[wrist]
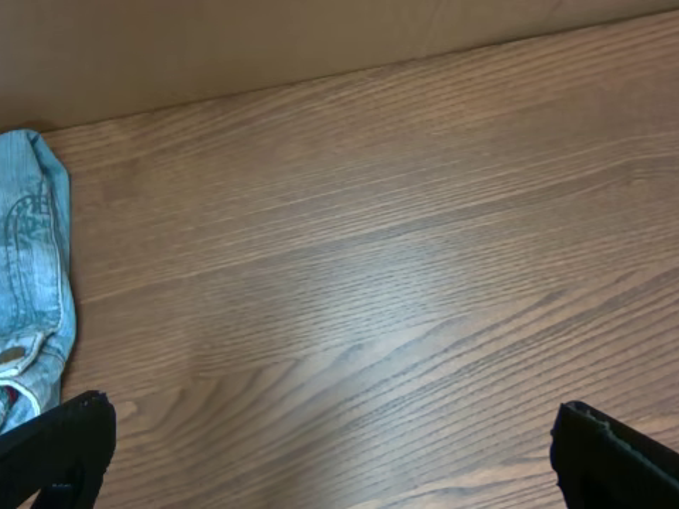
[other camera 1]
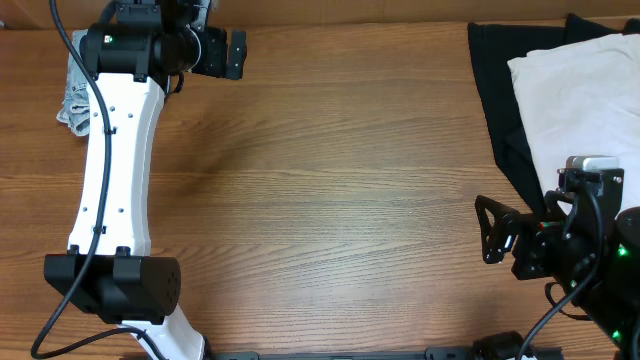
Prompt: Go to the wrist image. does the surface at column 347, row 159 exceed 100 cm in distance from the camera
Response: no

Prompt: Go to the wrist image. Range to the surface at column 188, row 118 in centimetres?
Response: 43.0

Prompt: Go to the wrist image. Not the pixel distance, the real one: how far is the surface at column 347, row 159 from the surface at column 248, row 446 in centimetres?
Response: 26.1

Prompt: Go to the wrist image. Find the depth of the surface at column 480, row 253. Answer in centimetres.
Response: 41.1

